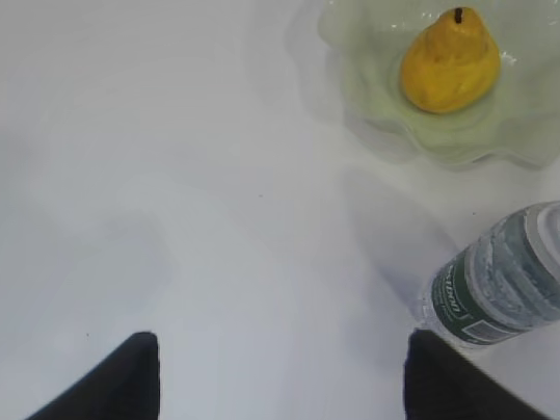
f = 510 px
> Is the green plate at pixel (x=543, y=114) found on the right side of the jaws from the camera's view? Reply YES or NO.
YES
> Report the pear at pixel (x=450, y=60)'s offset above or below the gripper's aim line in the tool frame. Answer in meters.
Go 0.06 m up.
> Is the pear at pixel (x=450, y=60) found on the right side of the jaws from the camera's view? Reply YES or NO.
YES
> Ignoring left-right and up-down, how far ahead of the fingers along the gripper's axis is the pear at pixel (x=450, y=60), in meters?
It's 0.29 m.
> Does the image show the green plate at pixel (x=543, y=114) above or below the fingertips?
The green plate at pixel (x=543, y=114) appears above the fingertips in the image.
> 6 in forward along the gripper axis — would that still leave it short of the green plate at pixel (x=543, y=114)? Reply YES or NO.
YES
